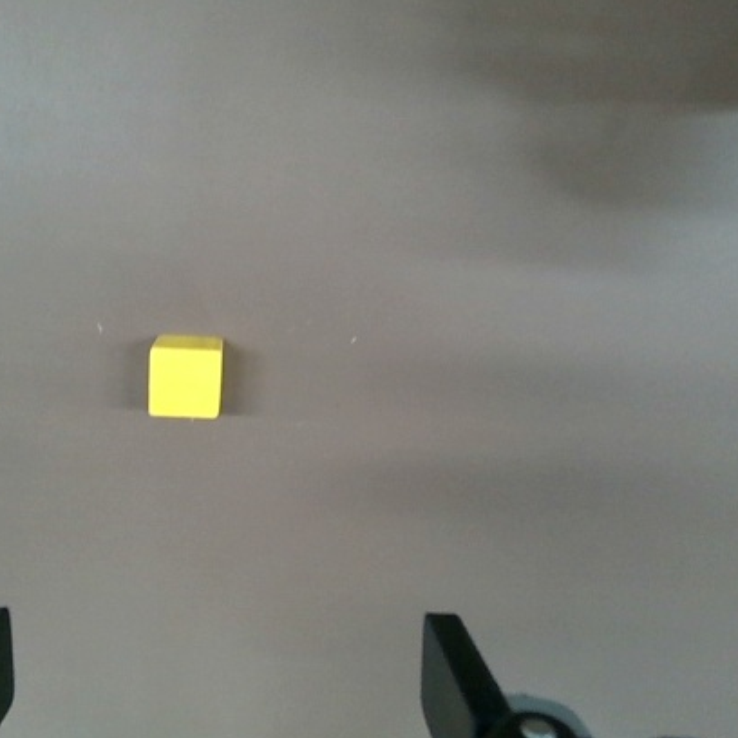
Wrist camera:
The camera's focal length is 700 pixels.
Give me the in-plane correction for aiming the gripper at the block @ <185, 378>.
4.5 centimeters to the left, 2.0 centimeters up
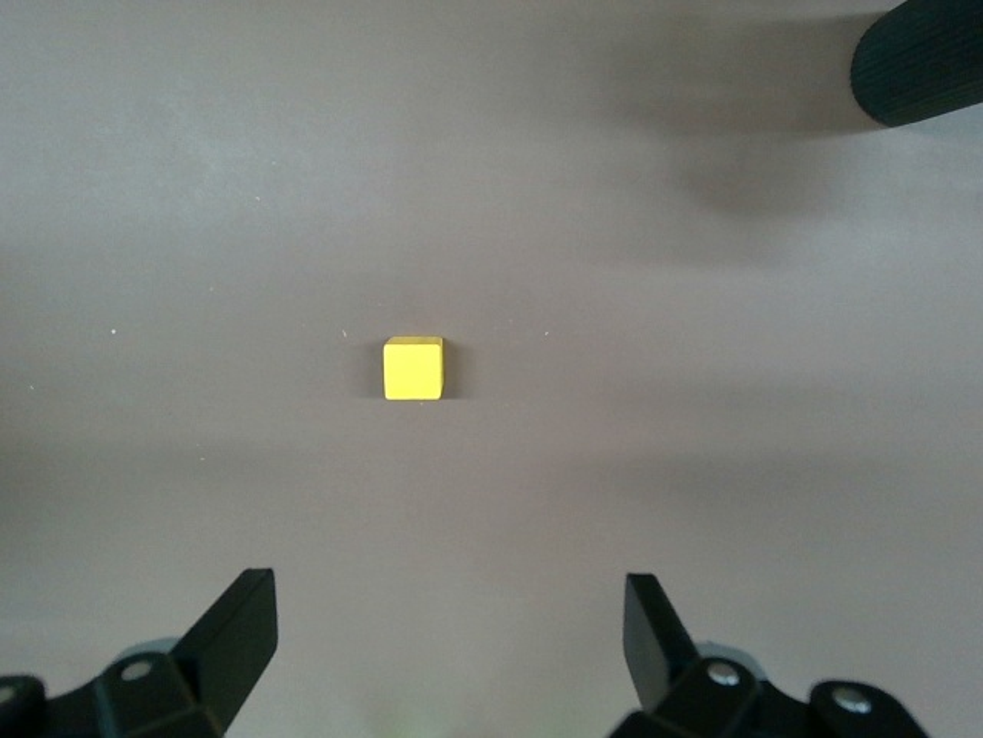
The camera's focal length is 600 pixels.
Give me the in-plane correction for aiming the gripper at the block @ <412, 371>.
5.8 centimeters to the left, 1.8 centimeters up
